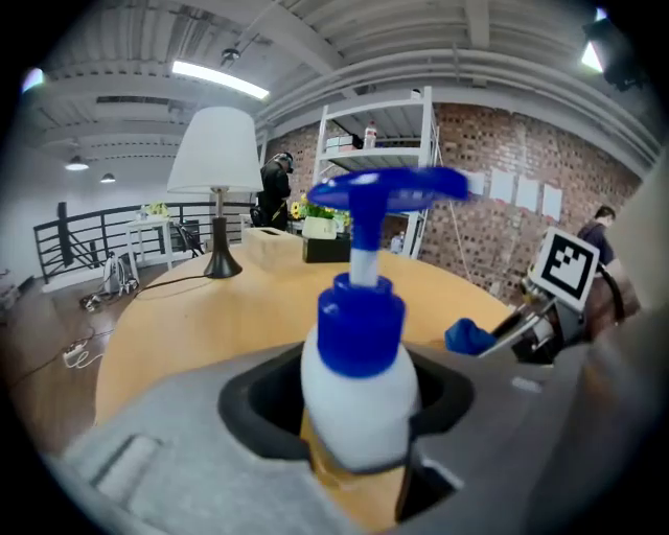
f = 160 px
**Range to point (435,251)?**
1433 millimetres.

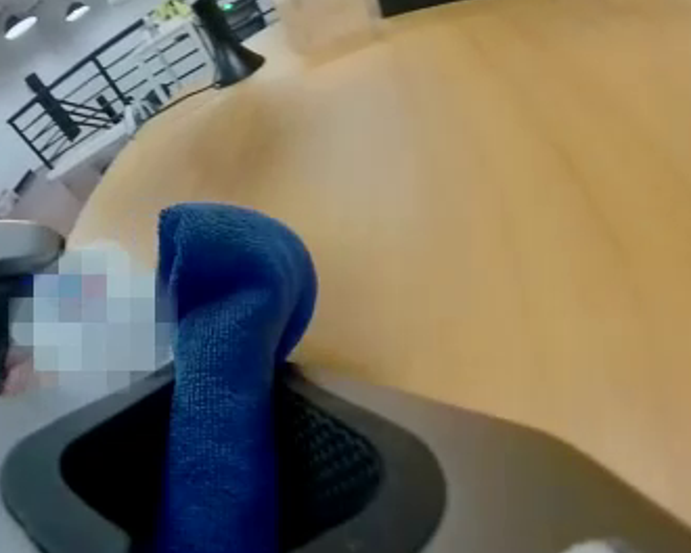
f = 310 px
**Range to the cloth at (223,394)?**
76 millimetres.

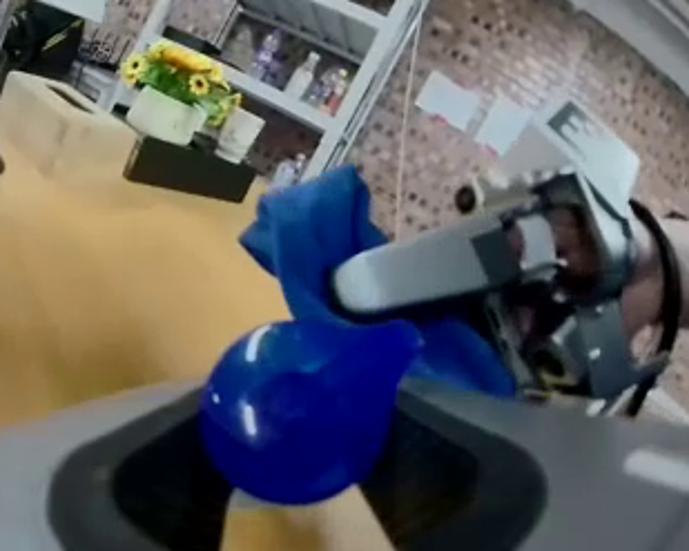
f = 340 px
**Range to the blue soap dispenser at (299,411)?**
75 millimetres.

